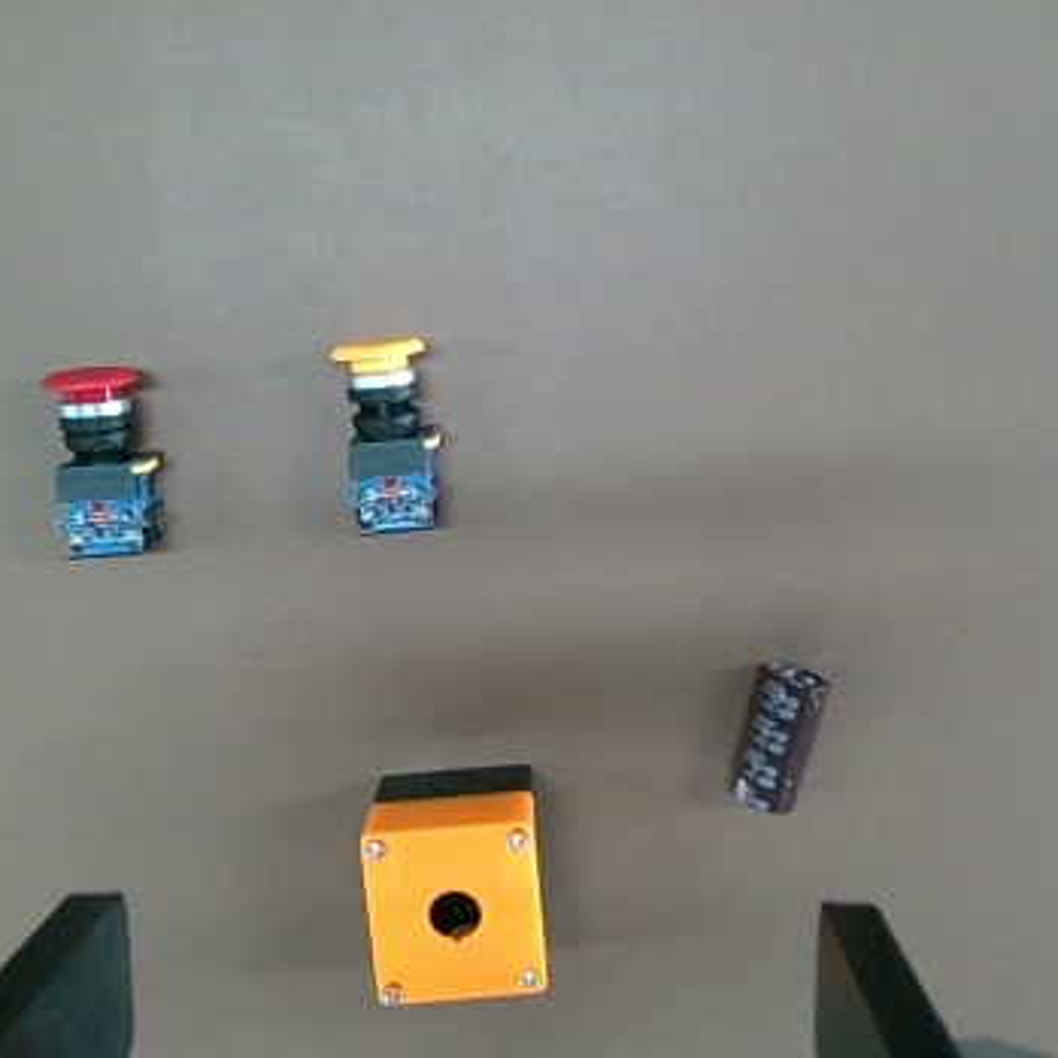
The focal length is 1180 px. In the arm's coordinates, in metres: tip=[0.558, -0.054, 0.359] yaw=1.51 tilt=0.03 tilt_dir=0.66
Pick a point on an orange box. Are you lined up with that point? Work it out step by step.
Orange box: pixel (450, 847)
Where the gripper would land: (513, 527)
Offset right in the image: about -0.027 m
Offset up in the image: about -0.124 m
Image right, in the arm's axes = (cos(yaw), sin(yaw)) = (cos(1.51), sin(1.51)) = (0.061, 0.998)
Image up, in the arm's axes = (-sin(yaw), cos(yaw)) = (-0.998, 0.061)
Move = offset right * image right + offset up * image up = -0.027 * (0.061, 0.998) + (-0.124) * (-0.998, 0.061) = (0.122, -0.035) m
New position = tip + move = (0.558, -0.054) + (0.122, -0.035) = (0.680, -0.089) m
Distance to move = sqrt(0.122^2 + (-0.035)^2) = 0.127 m
Lined up (within 0.02 m)? 0.127 >= 0.02, so no
